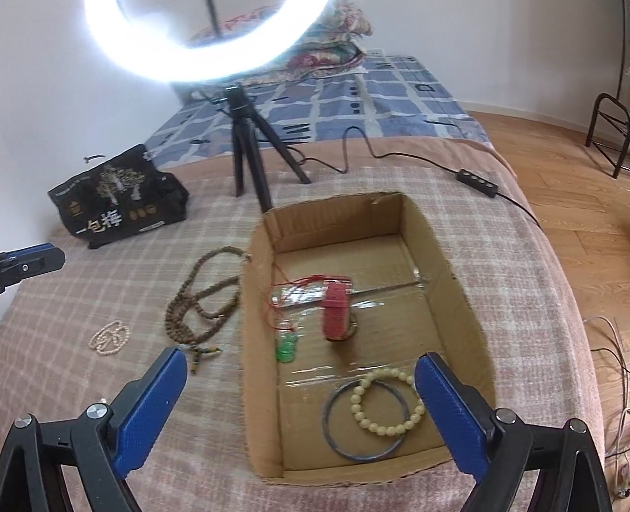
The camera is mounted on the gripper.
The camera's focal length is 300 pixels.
Depth check: is point x=95, y=212 in front of the cardboard box located at x=464, y=317 from the camera's point of view? Answer yes or no.
Answer: no
Depth to the black bag located at x=117, y=202, please. (Unit: cm)
Answer: 39.7 cm
Along the viewing direction, how far away is point x=473, y=273? (Unit: cm)
Answer: 29.5 cm
At what distance from the camera does the green pendant located at x=287, y=349 appear? (Unit: cm)
Answer: 26.6 cm
